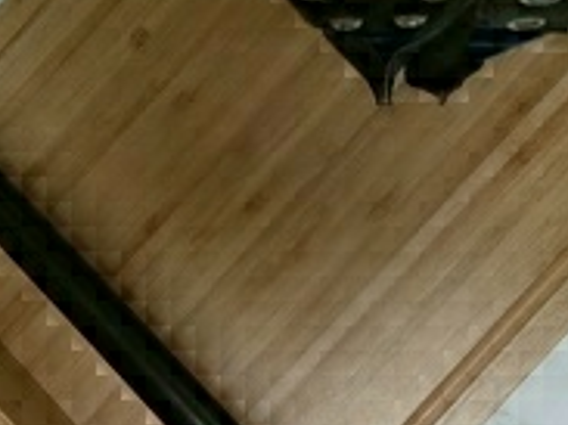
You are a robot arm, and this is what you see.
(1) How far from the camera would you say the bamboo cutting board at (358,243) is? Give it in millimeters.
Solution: 437
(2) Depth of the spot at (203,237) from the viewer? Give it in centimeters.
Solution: 44.0
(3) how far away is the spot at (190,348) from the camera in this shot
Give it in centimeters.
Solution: 43.3
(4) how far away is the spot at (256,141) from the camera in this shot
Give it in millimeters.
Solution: 445
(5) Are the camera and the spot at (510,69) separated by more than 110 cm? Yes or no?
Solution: no
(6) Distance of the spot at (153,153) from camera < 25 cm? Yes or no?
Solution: no
